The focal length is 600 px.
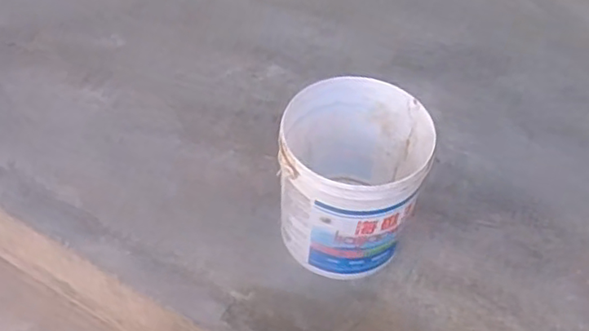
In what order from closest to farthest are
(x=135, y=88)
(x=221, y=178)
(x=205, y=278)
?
(x=205, y=278)
(x=221, y=178)
(x=135, y=88)

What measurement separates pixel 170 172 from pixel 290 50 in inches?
14.21

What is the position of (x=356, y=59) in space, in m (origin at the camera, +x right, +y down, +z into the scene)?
(0.118, -0.201, 1.135)

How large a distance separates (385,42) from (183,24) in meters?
0.391

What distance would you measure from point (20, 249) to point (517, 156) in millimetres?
815

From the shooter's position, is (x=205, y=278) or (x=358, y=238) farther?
(x=205, y=278)

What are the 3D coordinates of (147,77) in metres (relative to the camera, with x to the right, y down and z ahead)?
(-0.259, -0.156, 1.059)

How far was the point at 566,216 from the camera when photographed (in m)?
0.892

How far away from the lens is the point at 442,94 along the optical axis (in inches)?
42.48

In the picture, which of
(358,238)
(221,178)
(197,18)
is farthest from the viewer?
(197,18)

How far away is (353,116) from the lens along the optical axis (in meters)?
0.821

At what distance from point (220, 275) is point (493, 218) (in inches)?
16.10

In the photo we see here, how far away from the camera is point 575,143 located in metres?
1.000

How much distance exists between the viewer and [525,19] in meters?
1.250

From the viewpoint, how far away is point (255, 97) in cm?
104.5

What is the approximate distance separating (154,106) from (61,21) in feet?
1.017

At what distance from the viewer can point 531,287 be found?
0.818 metres

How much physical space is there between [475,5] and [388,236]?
728 mm

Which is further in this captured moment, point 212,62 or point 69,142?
point 212,62

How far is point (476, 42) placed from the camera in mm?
1190

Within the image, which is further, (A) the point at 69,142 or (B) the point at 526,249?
(A) the point at 69,142

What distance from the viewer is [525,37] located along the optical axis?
3.934 ft

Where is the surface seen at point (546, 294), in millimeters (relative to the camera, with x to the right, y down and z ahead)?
(340, 174, 810)
